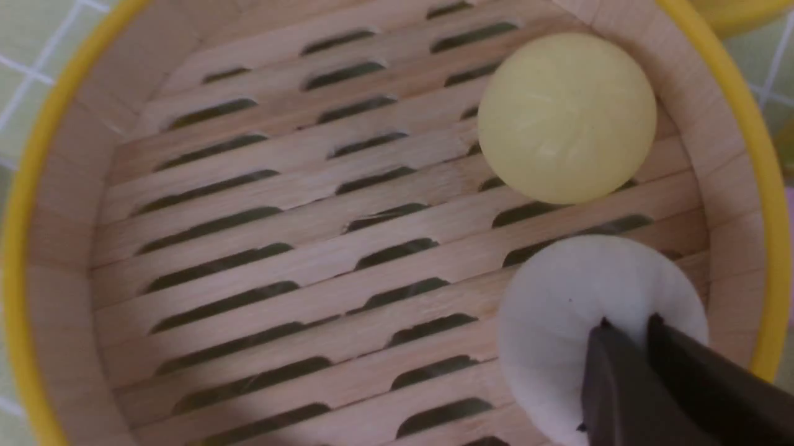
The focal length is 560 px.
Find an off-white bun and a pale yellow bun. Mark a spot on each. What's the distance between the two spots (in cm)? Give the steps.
Off-white bun: at (577, 298), depth: about 11.8 cm
Pale yellow bun: at (568, 117), depth: about 16.7 cm
Gap in the image plane: about 4.9 cm
Depth gap = 16.7 - 11.8 = 4.9 cm
Total distance = sqrt(gap in the image plane^2 + depth gap^2) = sqrt(4.9^2 + 4.9^2) = 6.9 cm
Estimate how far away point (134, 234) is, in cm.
19.8
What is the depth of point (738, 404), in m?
0.084
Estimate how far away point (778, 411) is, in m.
0.080
